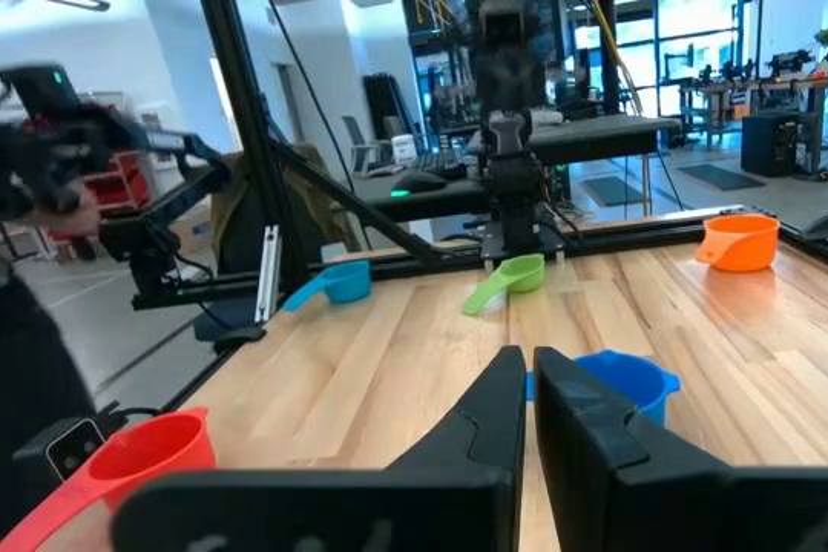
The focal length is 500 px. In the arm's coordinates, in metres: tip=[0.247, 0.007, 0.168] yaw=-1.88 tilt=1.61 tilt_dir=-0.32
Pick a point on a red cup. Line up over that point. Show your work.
Red cup: pixel (163, 445)
Where the gripper would land: below the image
Error right in the image ≈ -0.276 m
Error up in the image ≈ 0.217 m
Image right, in the arm's axes = (cos(yaw), sin(yaw)) = (cos(-1.88), sin(-1.88)) = (-0.304, -0.953)
Image up, in the arm's axes = (-sin(yaw), cos(yaw)) = (0.953, -0.304)
Move = error right × image right + error up × image up = -0.276 × (-0.304, -0.953) + 0.217 × (0.953, -0.304) = (0.291, 0.197) m
Goal = tip + move = (0.247, 0.007) + (0.291, 0.197) = (0.538, 0.204) m
Length of the move = √(0.291² + 0.197²) = 0.351 m
Lined up before moving (within 0.02 m)? 0.351 ≥ 0.02, so no
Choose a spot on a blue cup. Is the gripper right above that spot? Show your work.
Blue cup: pixel (627, 373)
Where the gripper would land: below the image
Error right in the image ≈ 0.078 m
Error up in the image ≈ 0.232 m
Image right, in the arm's axes = (cos(yaw), sin(yaw)) = (cos(-1.88), sin(-1.88)) = (-0.304, -0.953)
Image up, in the arm's axes = (-sin(yaw), cos(yaw)) = (0.953, -0.304)
Move = error right × image right + error up × image up = 0.078 × (-0.304, -0.953) + 0.232 × (0.953, -0.304) = (0.197, -0.145) m
Goal = tip + move = (0.247, 0.007) + (0.197, -0.145) = (0.444, -0.138) m
Length of the move = √(0.197² + (-0.145)²) = 0.245 m
Lined up (within 0.02 m)? 0.245 ≥ 0.02, so no
